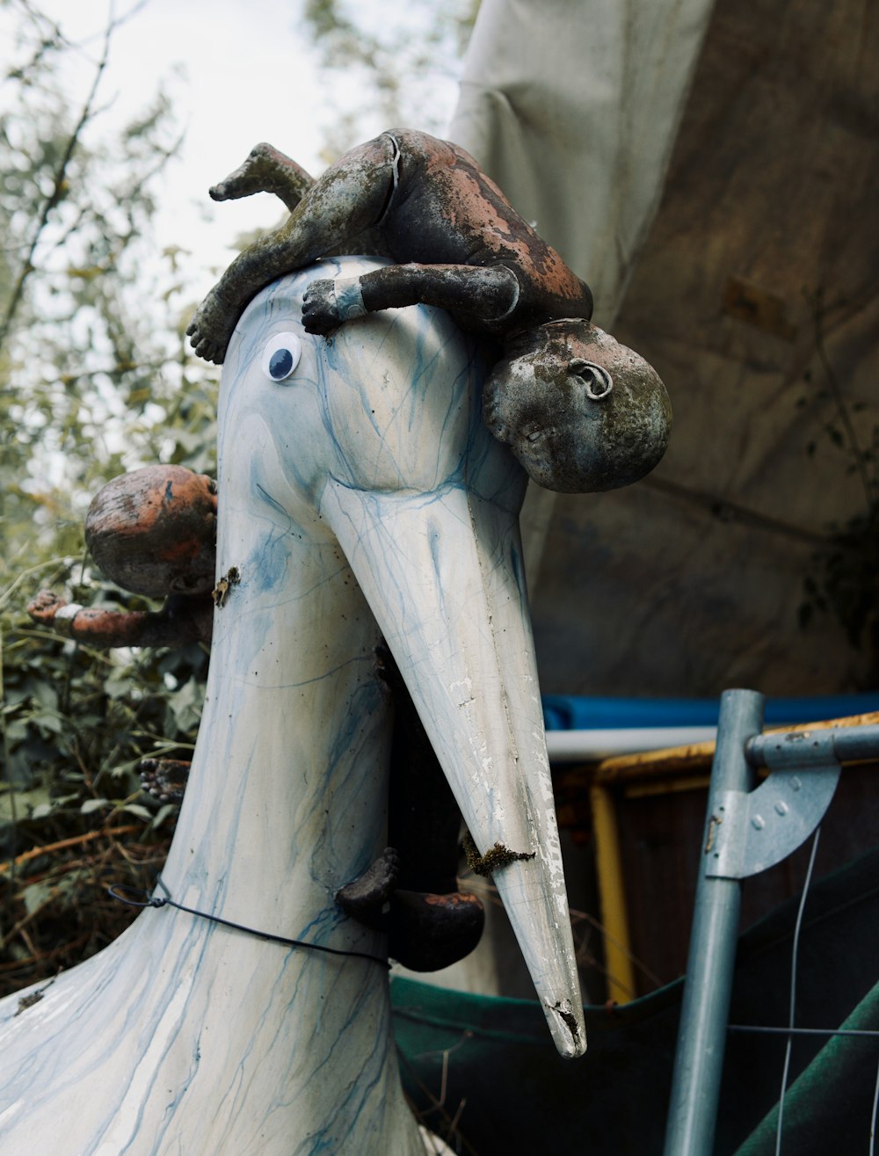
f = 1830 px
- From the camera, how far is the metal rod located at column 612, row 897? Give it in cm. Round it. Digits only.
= 198
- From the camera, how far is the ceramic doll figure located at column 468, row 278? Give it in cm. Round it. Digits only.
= 122
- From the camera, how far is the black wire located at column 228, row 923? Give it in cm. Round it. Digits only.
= 126
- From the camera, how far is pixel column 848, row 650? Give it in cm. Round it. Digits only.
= 271
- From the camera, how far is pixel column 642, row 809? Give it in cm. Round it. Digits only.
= 197
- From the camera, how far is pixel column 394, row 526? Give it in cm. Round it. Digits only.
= 122
